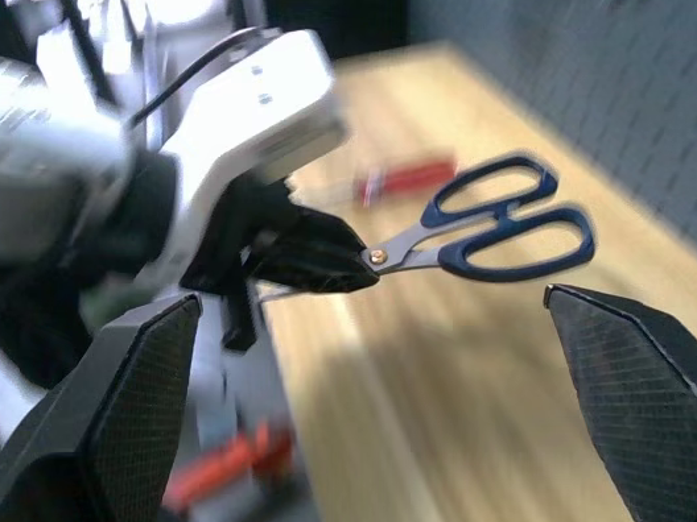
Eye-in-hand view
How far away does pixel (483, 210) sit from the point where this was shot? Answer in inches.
10.6 inches
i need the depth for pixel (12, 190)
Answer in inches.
6.4 inches
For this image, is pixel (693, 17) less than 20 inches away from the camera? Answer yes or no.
yes
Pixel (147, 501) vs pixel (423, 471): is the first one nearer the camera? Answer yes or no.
yes
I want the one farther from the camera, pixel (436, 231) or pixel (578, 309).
pixel (436, 231)
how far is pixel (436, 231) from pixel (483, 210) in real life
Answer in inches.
1.0 inches
